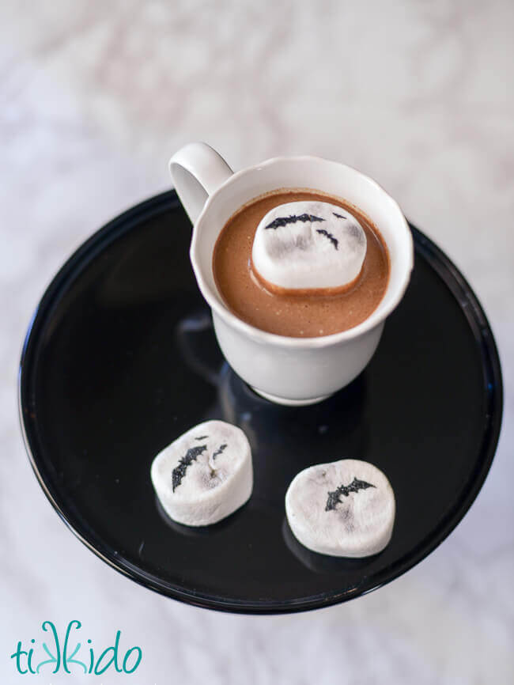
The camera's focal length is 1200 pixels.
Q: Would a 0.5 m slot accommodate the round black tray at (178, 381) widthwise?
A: yes
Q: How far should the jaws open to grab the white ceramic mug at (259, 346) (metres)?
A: 0.088
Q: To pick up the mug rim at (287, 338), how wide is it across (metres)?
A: 0.083
